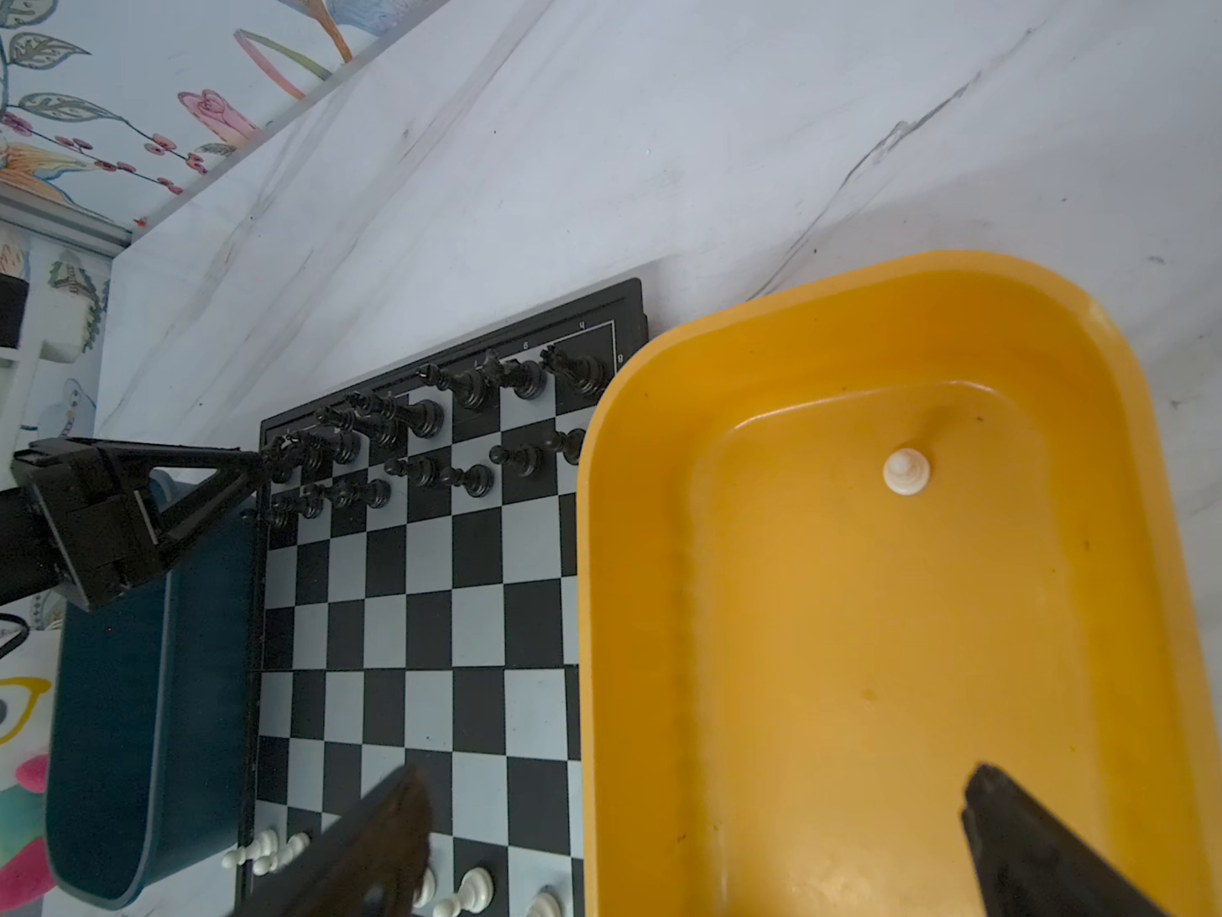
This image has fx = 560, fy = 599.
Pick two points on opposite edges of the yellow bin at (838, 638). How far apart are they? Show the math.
Physical span ≈ 16.1 cm
Opposite edges: (583, 668), (1190, 605)
Apparent span = √((1190 − 583)² + (668 − 605)²) = 610 px
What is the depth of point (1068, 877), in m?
0.070
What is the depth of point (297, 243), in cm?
44.3
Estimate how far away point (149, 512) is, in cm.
27.8
